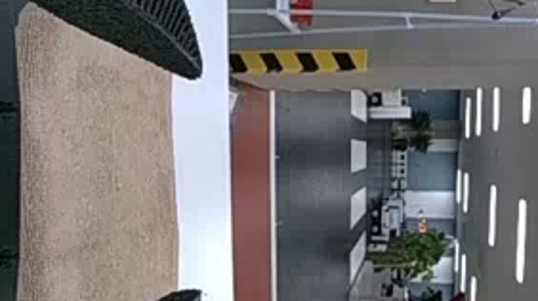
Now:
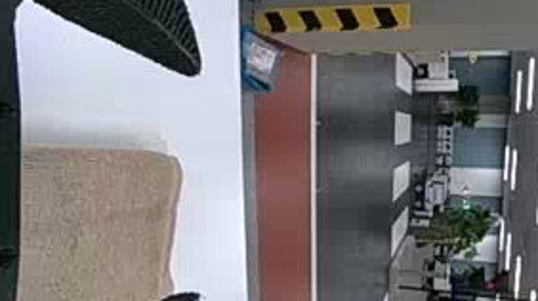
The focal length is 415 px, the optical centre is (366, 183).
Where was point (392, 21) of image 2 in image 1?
[350, 65]
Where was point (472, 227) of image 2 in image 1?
[428, 250]
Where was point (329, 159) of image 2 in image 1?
[288, 189]
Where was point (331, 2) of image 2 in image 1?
[291, 47]
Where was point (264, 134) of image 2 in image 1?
hidden
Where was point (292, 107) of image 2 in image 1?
[252, 142]
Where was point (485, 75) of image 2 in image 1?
[436, 101]
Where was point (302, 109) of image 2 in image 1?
[261, 143]
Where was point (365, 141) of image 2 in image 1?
[323, 171]
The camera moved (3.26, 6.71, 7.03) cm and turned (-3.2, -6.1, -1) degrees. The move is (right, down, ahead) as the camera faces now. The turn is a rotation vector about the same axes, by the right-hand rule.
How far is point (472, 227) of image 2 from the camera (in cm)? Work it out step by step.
Same point in image 1: (428, 250)
Lens distortion: small
Without the rotation = (428, 250) rotated by (3.2, 6.1, 1) degrees = (472, 229)
Disparity in y = 229 - 227 = 2 px, too small to triangulate
Estimated depth ≈ 914.2 cm
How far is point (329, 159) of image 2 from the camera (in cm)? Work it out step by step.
Same point in image 1: (288, 189)
Lens distortion: small
Without the rotation = (288, 189) rotated by (3.2, 6.1, 1) degrees = (333, 165)
Disparity in y = 165 - 159 = 6 px, too small to triangulate
Estimated depth ≈ 364.9 cm
